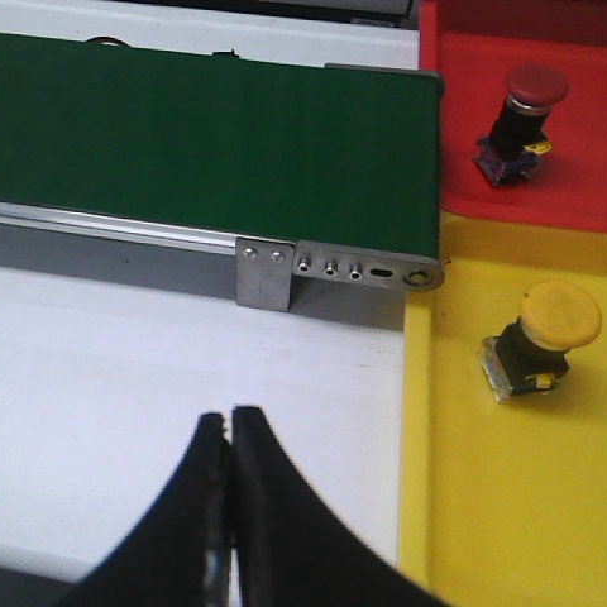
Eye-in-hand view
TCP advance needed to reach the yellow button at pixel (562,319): 18 cm
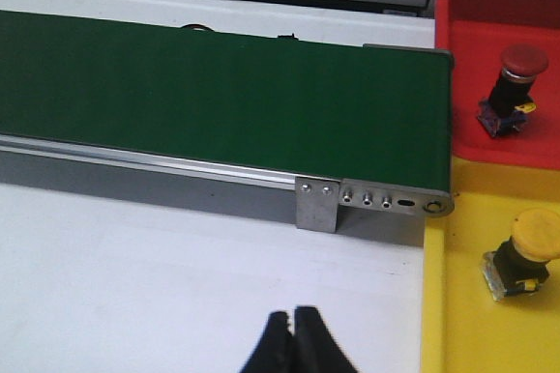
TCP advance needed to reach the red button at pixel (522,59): 32 cm
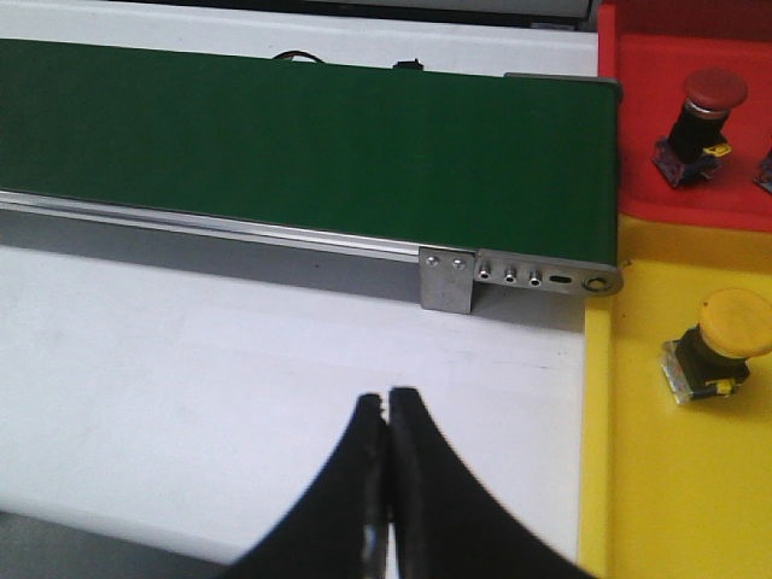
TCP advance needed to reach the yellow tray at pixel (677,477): 17 cm
